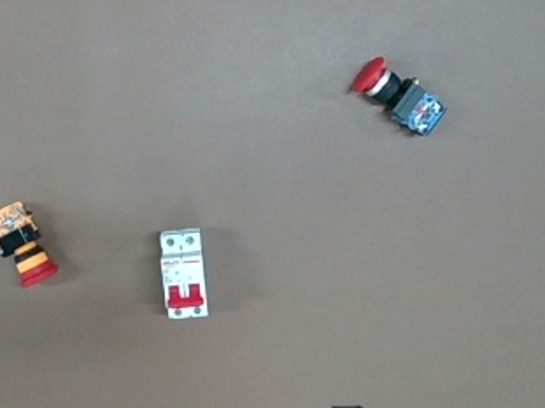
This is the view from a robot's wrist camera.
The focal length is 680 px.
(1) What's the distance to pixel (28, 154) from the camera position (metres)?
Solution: Looks like 0.621 metres.
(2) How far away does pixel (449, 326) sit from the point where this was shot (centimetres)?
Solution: Its depth is about 68.0 centimetres.
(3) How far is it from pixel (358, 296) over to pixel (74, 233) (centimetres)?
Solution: Best guess: 27.8 centimetres.
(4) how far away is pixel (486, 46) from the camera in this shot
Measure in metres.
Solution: 0.650 metres from the camera.
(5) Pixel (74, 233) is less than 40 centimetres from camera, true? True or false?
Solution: false
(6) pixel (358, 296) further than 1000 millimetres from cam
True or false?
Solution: false
